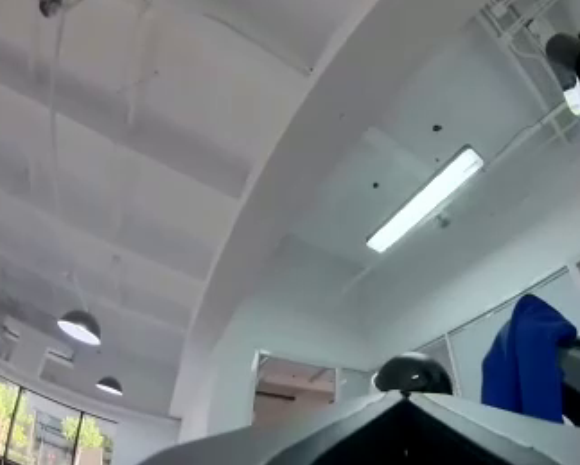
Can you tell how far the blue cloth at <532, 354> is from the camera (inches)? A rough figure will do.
5 in
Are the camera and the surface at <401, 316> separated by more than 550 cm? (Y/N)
N
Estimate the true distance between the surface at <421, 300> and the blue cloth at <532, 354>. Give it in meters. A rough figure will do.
2.92 m
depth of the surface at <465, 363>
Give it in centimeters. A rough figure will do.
183 cm
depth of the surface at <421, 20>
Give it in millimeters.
587 mm
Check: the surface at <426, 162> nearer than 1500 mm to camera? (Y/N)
N
